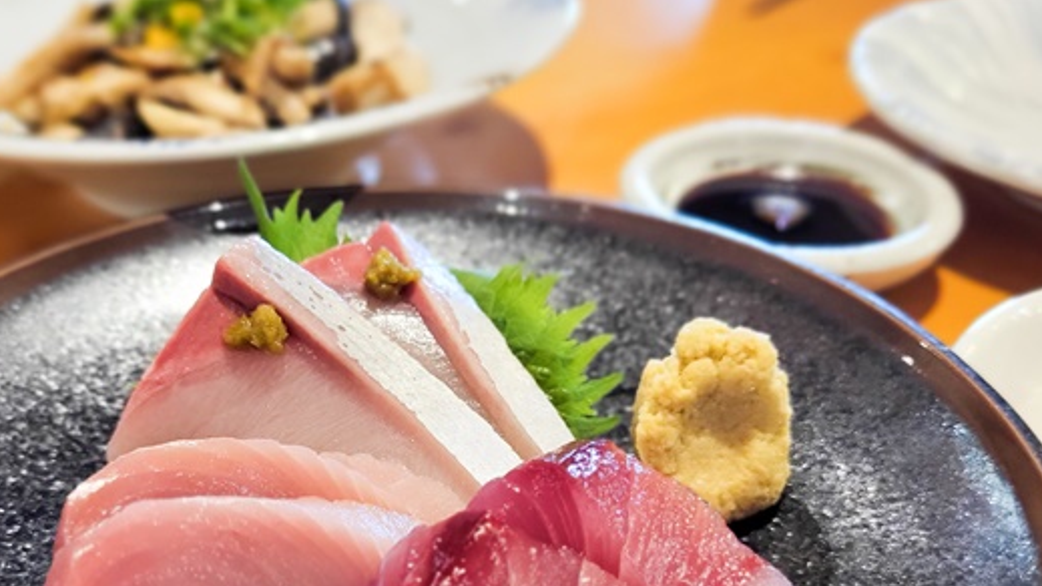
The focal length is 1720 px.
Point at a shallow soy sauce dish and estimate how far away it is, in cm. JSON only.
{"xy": [818, 185], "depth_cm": 43.8}
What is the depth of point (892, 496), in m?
0.309
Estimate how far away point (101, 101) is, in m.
0.456
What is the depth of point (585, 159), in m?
0.485
